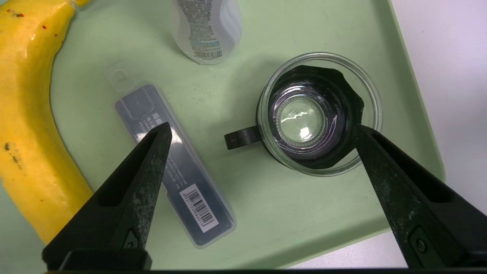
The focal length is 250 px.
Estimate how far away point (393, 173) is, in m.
0.09
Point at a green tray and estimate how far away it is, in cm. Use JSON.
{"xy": [266, 212], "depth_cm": 19.4}
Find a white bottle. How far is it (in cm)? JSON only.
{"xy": [207, 30], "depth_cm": 13.5}
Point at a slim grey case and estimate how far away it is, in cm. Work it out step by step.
Pixel: (174, 167)
Edges: (133, 91), (218, 237)
Size in the image = sqrt((218 - 133)**2 + (237 - 91)**2) = 169 px
Actual size ~ 12.2 cm
Distance from the camera = focal length * actual size / size in the image = 250 * 12.2 / 169 = 18.0 cm
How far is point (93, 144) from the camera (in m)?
0.19
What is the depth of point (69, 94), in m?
0.19
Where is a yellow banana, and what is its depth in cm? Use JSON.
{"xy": [27, 113], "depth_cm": 15.7}
